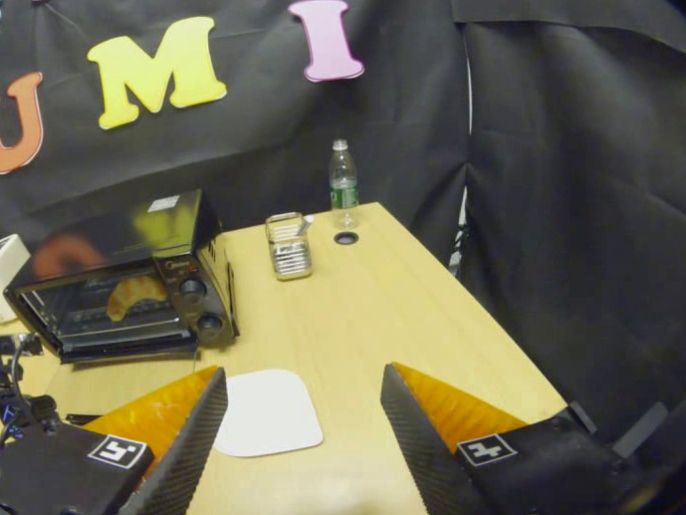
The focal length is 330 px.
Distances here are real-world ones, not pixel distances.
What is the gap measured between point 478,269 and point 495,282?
0.10 meters

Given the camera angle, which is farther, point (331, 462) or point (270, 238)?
point (270, 238)

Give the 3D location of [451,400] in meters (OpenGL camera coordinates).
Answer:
(0.044, -0.062, -0.107)

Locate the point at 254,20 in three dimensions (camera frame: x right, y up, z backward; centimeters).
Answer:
(-20.0, 69.6, -57.7)

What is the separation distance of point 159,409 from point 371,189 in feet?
3.01

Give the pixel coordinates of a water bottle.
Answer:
(343,176)

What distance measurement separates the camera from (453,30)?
0.71 metres

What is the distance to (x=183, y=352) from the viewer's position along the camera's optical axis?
0.44 m

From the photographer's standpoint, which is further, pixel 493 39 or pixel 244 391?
pixel 493 39

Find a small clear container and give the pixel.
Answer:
[289, 246]

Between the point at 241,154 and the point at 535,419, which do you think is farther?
the point at 241,154

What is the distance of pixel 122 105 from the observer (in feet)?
1.92

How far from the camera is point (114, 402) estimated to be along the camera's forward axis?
1.146 ft

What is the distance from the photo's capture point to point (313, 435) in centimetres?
32.7

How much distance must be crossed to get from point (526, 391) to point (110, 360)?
2.116ft

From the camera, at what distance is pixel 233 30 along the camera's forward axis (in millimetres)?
579

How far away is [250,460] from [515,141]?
100.9 centimetres

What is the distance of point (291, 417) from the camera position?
1.151 feet

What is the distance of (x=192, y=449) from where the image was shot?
0.08 metres
